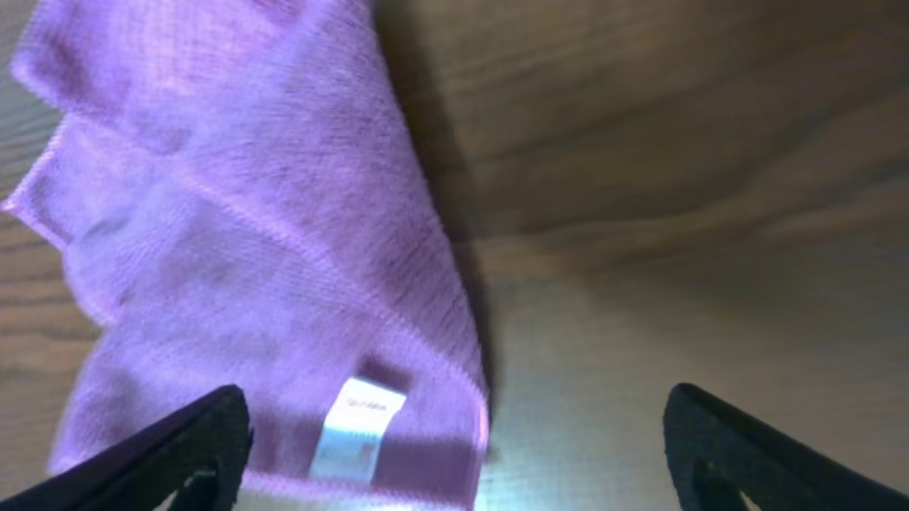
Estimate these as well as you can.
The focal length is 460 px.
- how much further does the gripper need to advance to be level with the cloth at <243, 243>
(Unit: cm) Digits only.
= 9.0
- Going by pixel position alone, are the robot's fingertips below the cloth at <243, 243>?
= yes
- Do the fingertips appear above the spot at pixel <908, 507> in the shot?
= yes
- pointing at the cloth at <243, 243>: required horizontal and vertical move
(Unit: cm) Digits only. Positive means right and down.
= -8.0, -0.1
